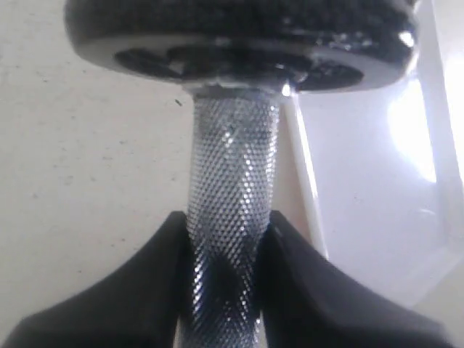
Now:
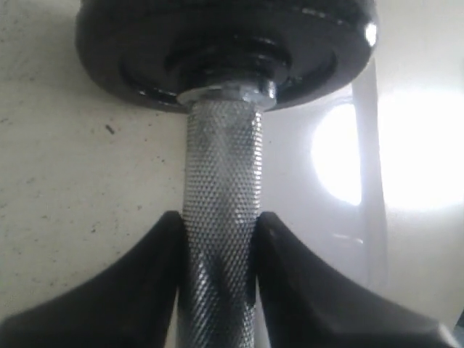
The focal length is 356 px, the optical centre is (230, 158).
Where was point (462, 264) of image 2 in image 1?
out of view
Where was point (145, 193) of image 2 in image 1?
hidden
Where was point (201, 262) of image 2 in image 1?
moved
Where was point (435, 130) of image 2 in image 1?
out of view
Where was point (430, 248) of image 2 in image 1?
out of view
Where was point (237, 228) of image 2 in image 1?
moved
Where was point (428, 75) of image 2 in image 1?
out of view
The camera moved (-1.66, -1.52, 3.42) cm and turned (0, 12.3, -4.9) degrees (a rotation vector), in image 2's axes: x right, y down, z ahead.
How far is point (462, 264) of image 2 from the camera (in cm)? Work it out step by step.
Match in image 1: out of view, so can't triangulate
Depth ≈ 55.8 cm
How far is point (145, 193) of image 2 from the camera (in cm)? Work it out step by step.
Match in image 1: hidden, so can't triangulate
Depth ≈ 15.4 cm
